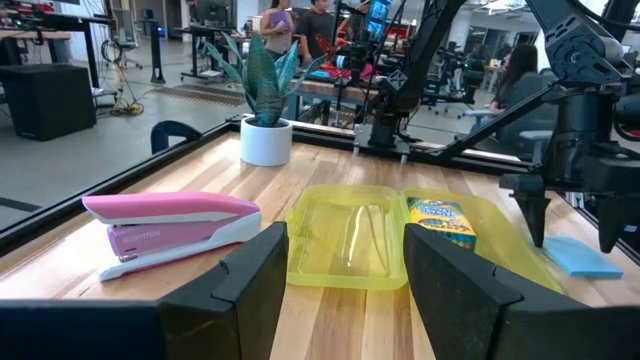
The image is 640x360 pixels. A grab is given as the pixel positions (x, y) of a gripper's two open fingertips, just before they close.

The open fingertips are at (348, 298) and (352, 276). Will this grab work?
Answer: Yes

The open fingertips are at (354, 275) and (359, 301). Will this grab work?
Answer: Yes

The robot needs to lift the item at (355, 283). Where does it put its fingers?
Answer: [[335, 273], [338, 298]]

